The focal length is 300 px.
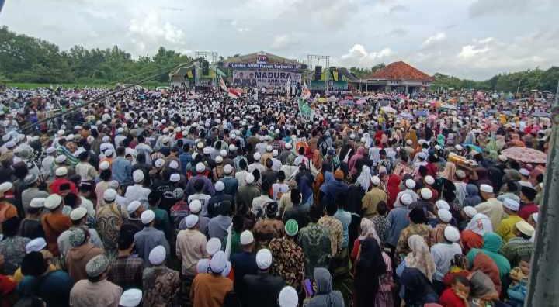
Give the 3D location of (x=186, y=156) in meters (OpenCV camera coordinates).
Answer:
(-2.04, 0.08, 6.70)

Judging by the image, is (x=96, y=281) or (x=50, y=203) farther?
(x=50, y=203)

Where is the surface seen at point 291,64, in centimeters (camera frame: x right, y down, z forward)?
(140, -1037, 3553)

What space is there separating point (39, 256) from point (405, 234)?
372cm

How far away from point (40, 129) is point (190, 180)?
27.9ft

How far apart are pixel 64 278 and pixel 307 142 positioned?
21.4 feet

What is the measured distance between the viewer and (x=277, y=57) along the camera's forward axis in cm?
3791

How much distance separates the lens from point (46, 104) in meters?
15.2

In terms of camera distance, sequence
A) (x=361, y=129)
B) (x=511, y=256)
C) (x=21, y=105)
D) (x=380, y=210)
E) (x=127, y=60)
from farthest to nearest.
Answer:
(x=127, y=60) > (x=21, y=105) > (x=361, y=129) > (x=380, y=210) > (x=511, y=256)

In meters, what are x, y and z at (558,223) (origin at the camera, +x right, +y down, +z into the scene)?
(0.93, 0.23, 1.01)

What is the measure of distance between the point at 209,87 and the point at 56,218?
3184cm

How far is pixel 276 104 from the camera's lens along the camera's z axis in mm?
19766

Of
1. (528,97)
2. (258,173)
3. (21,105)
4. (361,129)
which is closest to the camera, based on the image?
(258,173)

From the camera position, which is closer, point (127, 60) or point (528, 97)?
point (528, 97)

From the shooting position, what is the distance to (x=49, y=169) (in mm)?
6047

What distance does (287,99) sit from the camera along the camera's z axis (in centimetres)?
2322

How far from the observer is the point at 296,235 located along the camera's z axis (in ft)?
11.7

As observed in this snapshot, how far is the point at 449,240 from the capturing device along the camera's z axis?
127 inches

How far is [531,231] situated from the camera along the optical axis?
3.38 metres

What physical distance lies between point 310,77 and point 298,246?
33707 mm

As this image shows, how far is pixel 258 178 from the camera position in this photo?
5574 mm

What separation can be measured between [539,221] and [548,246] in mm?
86

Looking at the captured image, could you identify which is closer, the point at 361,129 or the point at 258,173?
the point at 258,173
